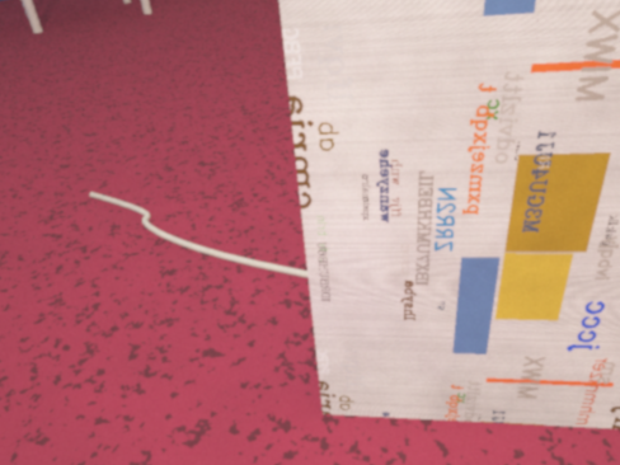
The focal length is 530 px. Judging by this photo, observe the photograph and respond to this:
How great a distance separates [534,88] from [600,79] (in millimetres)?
27

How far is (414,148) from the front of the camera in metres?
0.259

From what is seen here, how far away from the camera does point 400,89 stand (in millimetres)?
245

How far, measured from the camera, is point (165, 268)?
54.7 cm

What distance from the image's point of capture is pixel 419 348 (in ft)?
1.079

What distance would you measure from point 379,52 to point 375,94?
19mm

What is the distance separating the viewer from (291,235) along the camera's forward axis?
58.1 cm

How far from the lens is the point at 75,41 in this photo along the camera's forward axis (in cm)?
162.9

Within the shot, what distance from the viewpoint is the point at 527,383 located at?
1.092 ft

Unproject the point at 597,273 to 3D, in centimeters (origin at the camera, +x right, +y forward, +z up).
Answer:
(15.4, 28.4, -2.2)

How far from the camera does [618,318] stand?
0.977 feet

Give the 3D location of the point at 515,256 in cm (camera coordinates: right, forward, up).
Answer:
(11.0, 28.4, -1.3)

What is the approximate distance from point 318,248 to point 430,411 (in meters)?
0.149

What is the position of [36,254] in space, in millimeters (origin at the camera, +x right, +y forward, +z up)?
(-307, 592, -25)

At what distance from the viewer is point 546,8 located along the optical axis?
8.65 inches
